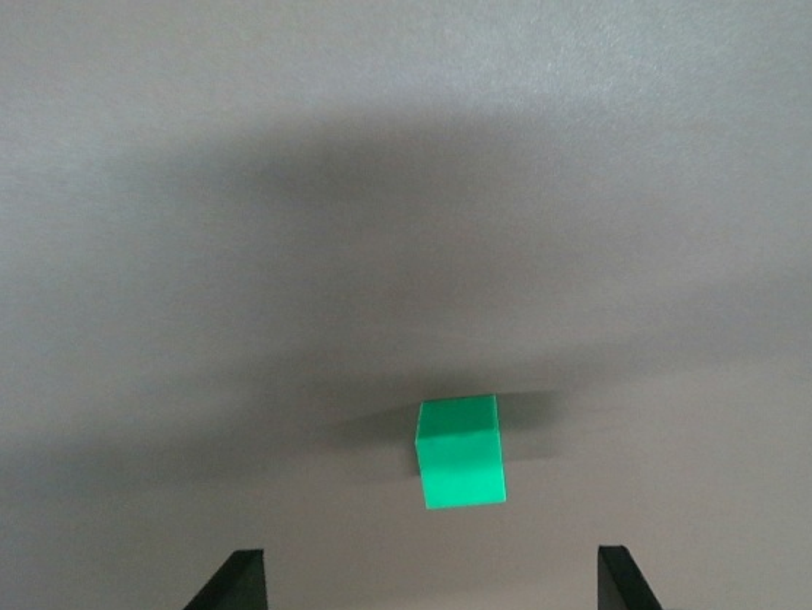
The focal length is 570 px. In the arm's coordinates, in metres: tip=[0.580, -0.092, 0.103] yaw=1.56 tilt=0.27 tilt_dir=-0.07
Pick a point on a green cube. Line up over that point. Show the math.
Green cube: at (459, 451)
Where the gripper would land: (445, 416)
Gap right in the image ≈ 0.006 m
Gap up in the image ≈ -0.011 m
Image right, in the arm's axes = (cos(yaw), sin(yaw)) = (cos(1.56), sin(1.56)) = (0.011, 1.000)
Image up, in the arm's axes = (-sin(yaw), cos(yaw)) = (-1.000, 0.011)
Move = gap right × image right + gap up × image up = 0.006 × (0.011, 1.000) + (-0.011) × (-1.000, 0.011) = (0.011, 0.006) m
Goal = tip + move = (0.580, -0.092) + (0.011, 0.006) = (0.591, -0.086) m
Length of the move = √(0.011² + 0.006²) = 0.013 m
Lined up before the move (within 0.02 m)? 0.013 < 0.02, so yes
